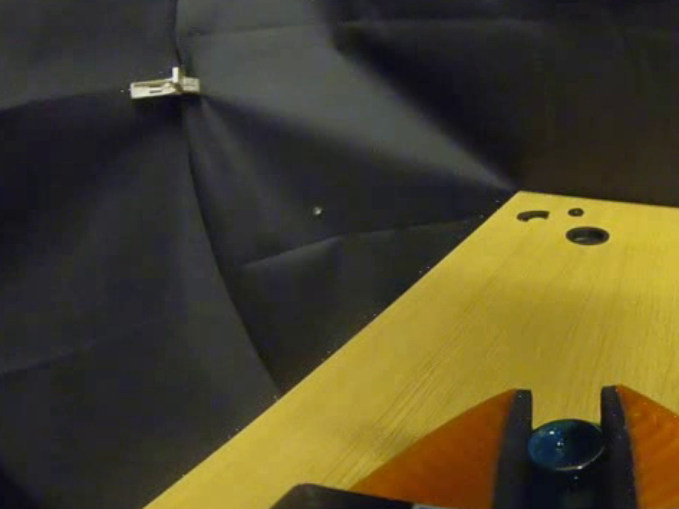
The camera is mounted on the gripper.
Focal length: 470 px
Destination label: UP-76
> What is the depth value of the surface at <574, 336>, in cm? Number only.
35.4
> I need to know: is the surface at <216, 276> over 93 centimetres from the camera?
no
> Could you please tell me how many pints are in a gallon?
Eight pints
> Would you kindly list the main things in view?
Gripper fingers, round object, wooden surface, dark fabric, clip
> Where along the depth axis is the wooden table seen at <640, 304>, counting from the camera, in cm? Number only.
36.4
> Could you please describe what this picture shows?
A gripper with orange fingers holds a shiny blue-green round object over a yellowish wooden surface, with dark fabric hanging behind it.
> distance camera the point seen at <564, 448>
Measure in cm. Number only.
9.6
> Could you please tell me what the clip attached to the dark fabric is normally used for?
Holding fabric in place
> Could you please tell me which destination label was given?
UP-76
